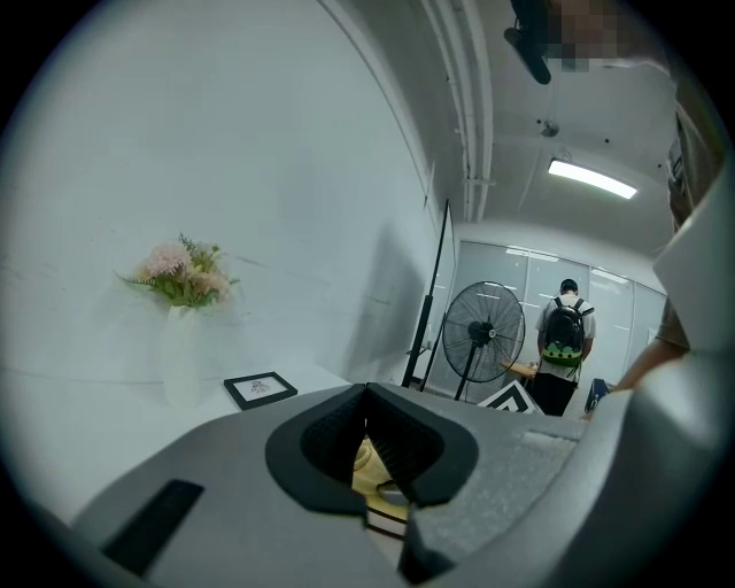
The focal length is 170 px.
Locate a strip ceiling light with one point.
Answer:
(592, 178)

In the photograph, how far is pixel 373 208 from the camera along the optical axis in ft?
2.647

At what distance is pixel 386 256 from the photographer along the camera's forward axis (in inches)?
40.22

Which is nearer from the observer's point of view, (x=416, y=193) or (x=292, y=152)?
(x=292, y=152)

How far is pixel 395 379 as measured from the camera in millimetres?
1780

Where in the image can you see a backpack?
(563, 346)

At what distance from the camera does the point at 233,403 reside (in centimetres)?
28.4

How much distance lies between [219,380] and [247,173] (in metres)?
0.509

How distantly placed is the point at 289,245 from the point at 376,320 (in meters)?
0.724

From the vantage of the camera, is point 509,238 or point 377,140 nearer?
point 377,140

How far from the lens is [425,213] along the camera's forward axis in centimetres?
157.1

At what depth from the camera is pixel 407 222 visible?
1203 mm

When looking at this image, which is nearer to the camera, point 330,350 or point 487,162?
point 330,350

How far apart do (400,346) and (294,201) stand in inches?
60.24

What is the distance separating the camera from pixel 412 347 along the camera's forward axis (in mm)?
838

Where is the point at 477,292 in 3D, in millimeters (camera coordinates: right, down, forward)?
(874, -10, 1248)

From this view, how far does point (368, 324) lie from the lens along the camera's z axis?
982mm

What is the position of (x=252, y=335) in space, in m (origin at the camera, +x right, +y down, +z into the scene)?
(-0.315, 0.116, 0.416)

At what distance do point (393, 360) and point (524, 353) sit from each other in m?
2.038
